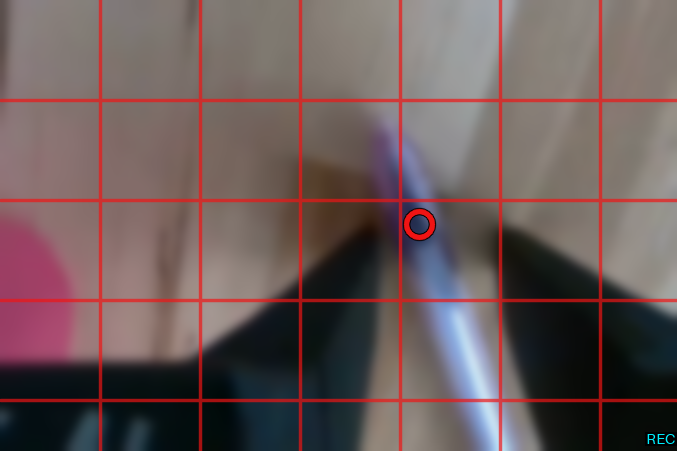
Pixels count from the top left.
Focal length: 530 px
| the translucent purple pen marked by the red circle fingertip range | 11 millimetres. |
